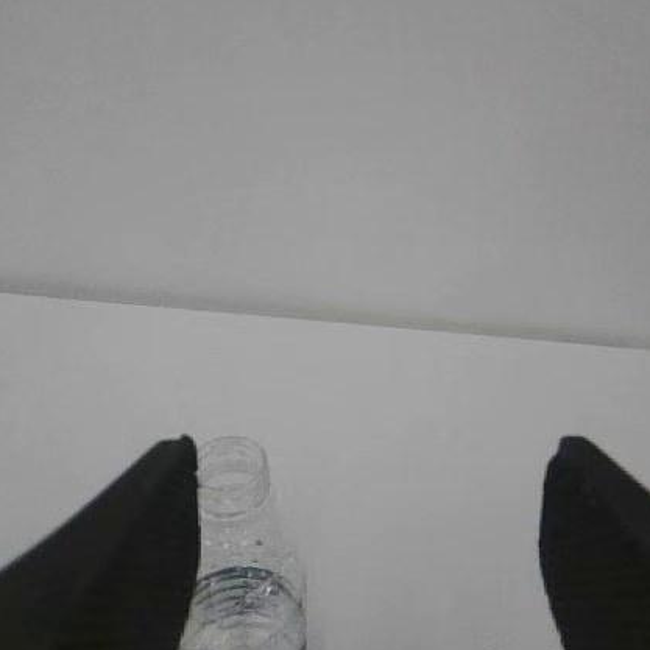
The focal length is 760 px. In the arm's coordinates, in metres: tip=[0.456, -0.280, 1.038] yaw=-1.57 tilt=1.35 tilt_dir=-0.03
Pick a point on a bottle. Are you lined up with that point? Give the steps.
Bottle: at (239, 605)
Spot straight below the gripper: below the image
Error right in the image ≈ -0.029 m
Error up in the image ≈ 0.088 m
Image right, in the arm's axes = (cos(yaw), sin(yaw)) = (cos(-1.57), sin(-1.57)) = (0.001, -1.000)
Image up, in the arm's axes = (-sin(yaw), cos(yaw)) = (1.000, 0.001)
Move = error right × image right + error up × image up = -0.029 × (0.001, -1.000) + 0.088 × (1.000, 0.001) = (0.088, 0.029) m
Goal = tip + move = (0.456, -0.280) + (0.088, 0.029) = (0.544, -0.251) m
Length of the move = √(0.088² + 0.029²) = 0.093 m
Lined up (within 0.02 m)? 0.093 ≥ 0.02, so no
